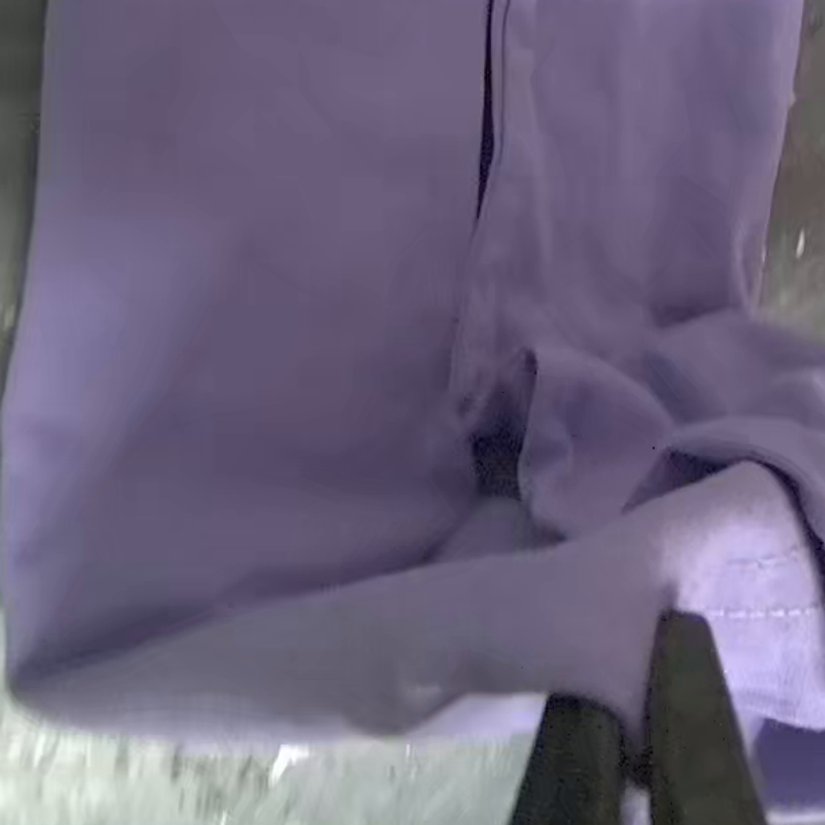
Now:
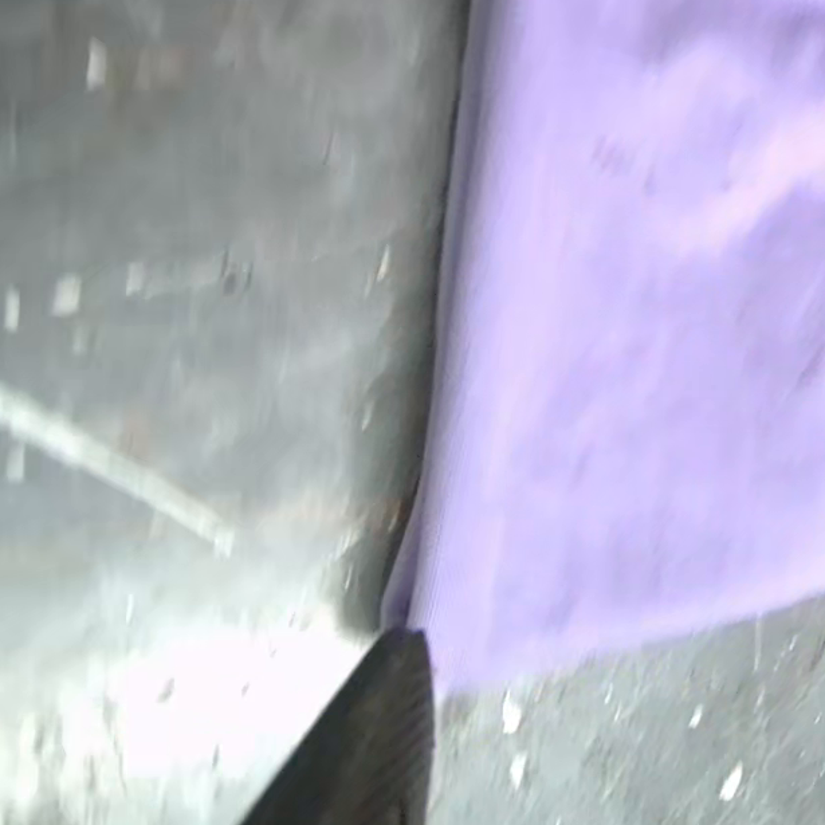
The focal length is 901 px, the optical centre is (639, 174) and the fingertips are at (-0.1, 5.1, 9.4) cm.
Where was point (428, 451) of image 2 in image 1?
[35, 235]
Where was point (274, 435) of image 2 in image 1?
out of view
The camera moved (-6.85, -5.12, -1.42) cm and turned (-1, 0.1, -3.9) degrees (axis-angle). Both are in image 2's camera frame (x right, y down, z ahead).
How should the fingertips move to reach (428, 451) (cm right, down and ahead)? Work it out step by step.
Match in image 1: (35, 235)
Lens distortion: small
Without the rotation = (35, 235) rotated by (1, -0.1, 3.9) degrees = (31, 178)
Parallax in x = 31 - 428 = -397 px
Pixels from centre = 31 - 639 = -608 px
Depth = (focal length * move right - pixels from centre * move ahead) / parallax = (901 * (-6.85) - (-608) * (-1.42)) / (-397) = (-6171.85 - 863.36) / (-397) = -7035.21 / (-397) = 17.7 cm
Right of the camera ≈ -4.1 cm
Down from the camera ≈ 5.1 cm
From the fingertips = (right, down, depth) - fingertips = (-4.1, 5.1, 17.7) - (-0.1, 5.1, 9.4) = (-4.0, 0.0, 8.3) cm
Between the fingers? no
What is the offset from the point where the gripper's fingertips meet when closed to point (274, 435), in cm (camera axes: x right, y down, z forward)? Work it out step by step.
Match in image 1: out of view, so can't triangulate
Depth by eye ≈ 16.5 cm
Right of the camera ≈ -6.7 cm
Down from the camera ≈ 4.5 cm
From the fingertips = (right, down, depth) - fingertips = (-6.7, 4.5, 16.5) - (-0.1, 5.1, 9.4) = (-6.6, -0.6, 7.1) cm
Between the fingers? no
